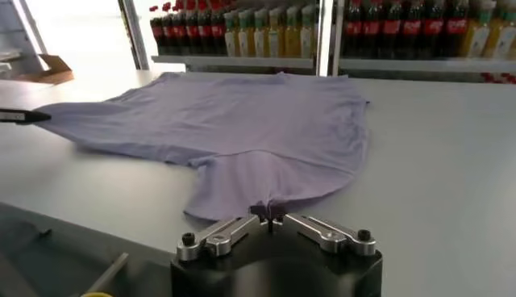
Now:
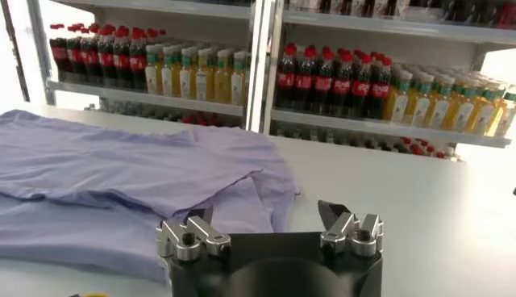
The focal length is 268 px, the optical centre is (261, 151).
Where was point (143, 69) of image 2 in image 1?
[223, 35]
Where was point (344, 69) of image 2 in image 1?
[414, 9]
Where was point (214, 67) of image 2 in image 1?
[284, 25]
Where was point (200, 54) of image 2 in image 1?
[271, 14]
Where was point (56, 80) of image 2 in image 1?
[156, 54]
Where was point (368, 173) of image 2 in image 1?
[426, 99]
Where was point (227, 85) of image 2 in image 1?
[297, 41]
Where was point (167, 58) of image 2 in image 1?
[242, 22]
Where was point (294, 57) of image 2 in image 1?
[361, 4]
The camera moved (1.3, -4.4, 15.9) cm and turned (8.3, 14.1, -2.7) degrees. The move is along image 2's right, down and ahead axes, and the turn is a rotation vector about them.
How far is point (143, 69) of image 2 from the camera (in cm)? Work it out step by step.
In image 1: (223, 35)
Lens distortion: small
With the camera's turn undone = (223, 35) rotated by (-8.3, -14.1, 2.7) degrees = (161, 70)
Shift in x = 161 - 143 = 18 px
Pixels from centre = 161 - 261 = -100 px
Depth = (focal length * move right - pixels from centre * move ahead) / shift = (268 * 1.3 - (-100) * 15.9) / 18 = (348.4 - (-1590)) / 18 = 1938.4 / 18 = 107.7 cm
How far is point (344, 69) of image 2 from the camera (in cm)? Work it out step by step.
In image 1: (414, 9)
Lens distortion: small
With the camera's turn undone = (414, 9) rotated by (-8.3, -14.1, 2.7) degrees = (335, 71)
Shift in x = 335 - 344 = -9 px, too small to triangulate
Estimated depth ~ 96.9 cm
